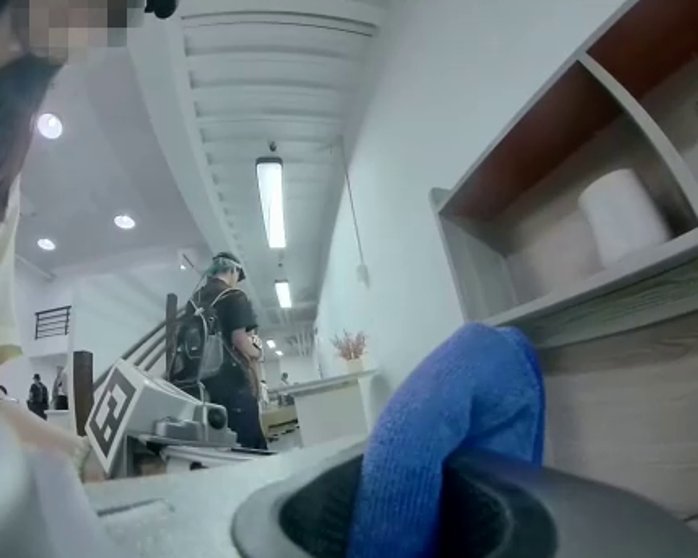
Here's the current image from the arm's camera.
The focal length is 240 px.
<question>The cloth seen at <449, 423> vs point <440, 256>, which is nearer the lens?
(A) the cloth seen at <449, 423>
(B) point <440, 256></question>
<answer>A</answer>
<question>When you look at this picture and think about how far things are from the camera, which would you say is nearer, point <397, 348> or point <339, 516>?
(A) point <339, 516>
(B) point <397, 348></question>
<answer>A</answer>
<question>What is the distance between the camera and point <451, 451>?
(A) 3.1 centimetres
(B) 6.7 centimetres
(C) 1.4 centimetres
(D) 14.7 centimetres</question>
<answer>B</answer>
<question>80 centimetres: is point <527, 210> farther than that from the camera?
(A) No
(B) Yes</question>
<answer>A</answer>
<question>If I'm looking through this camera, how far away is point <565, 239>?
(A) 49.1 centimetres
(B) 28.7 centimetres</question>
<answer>B</answer>
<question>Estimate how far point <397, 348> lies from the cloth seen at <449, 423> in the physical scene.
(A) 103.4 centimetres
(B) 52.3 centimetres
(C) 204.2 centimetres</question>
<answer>A</answer>
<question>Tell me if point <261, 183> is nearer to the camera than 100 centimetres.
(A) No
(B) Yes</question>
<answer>A</answer>
